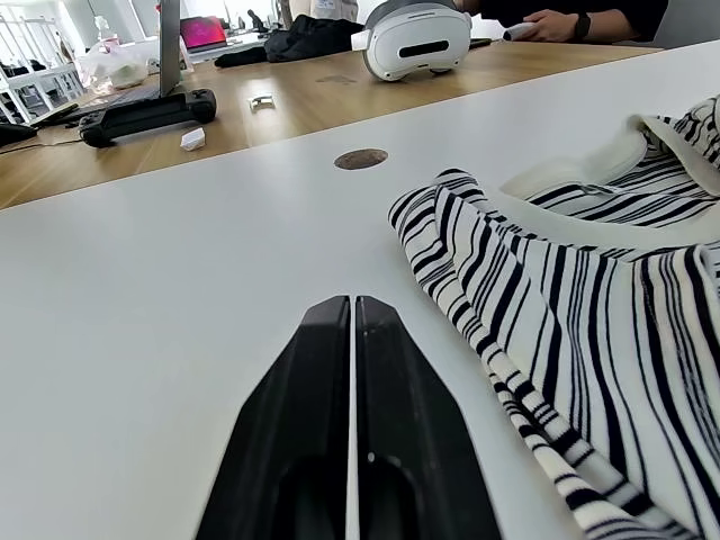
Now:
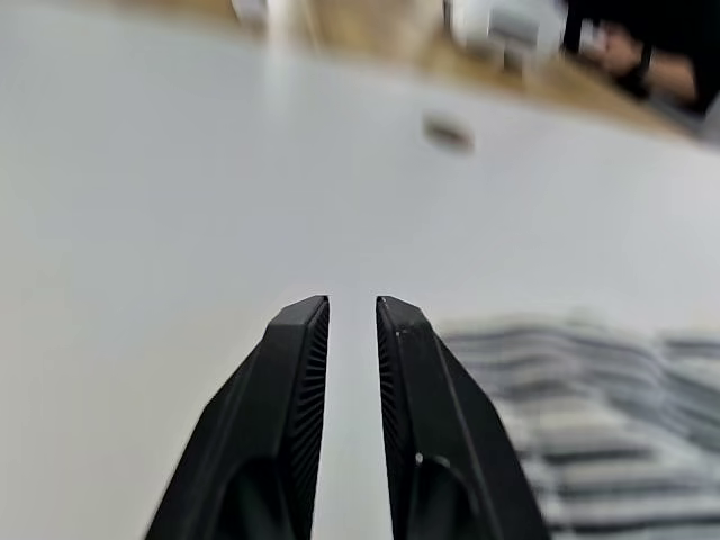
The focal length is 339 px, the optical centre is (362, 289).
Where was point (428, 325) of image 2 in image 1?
on the gripper
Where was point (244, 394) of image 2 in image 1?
on the gripper
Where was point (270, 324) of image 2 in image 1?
on the gripper
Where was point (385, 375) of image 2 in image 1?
on the gripper
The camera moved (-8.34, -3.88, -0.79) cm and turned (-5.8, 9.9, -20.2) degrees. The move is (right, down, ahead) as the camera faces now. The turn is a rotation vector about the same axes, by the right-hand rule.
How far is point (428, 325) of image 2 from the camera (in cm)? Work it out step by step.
Same point in image 1: it moves with the camera, so can't triangulate
Depth: about 7.9 cm
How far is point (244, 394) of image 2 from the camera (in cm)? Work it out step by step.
Same point in image 1: it moves with the camera, so can't triangulate
Depth: about 6.1 cm
